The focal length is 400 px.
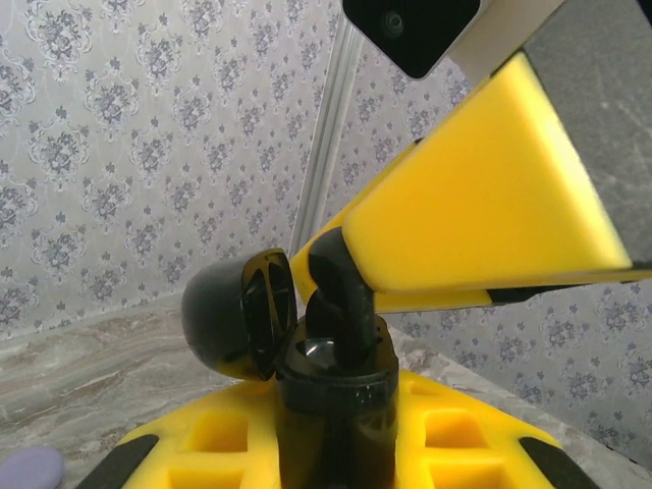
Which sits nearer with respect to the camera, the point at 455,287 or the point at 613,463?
the point at 455,287

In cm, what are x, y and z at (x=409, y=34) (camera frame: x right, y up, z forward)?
(2.7, 7.2, 13.5)

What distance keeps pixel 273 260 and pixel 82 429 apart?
0.434 m

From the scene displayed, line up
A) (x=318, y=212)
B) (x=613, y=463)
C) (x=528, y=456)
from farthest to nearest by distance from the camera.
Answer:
(x=318, y=212)
(x=613, y=463)
(x=528, y=456)

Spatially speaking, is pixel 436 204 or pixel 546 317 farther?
pixel 546 317

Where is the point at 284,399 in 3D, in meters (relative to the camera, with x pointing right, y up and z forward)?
(-0.007, -0.023, 0.061)

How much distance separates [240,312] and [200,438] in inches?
0.93

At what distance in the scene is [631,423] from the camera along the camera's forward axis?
60.3 cm

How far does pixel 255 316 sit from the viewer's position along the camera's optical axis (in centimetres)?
6.4

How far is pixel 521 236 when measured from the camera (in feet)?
0.199

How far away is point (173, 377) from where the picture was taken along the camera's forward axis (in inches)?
19.37

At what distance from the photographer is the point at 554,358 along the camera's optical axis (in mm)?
654

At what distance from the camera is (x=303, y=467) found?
61 mm

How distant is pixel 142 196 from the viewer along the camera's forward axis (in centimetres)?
58.2

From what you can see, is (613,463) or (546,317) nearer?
(613,463)

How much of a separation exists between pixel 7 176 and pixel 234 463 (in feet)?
1.758

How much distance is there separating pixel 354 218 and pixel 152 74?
565 mm

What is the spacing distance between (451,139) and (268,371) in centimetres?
4.8

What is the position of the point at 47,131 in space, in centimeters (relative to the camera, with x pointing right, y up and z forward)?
(-33.0, 13.2, 45.9)

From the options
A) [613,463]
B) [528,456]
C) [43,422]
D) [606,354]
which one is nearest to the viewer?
[528,456]

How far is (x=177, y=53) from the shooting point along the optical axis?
0.546 meters

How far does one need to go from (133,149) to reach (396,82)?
476 millimetres

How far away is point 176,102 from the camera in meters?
0.572
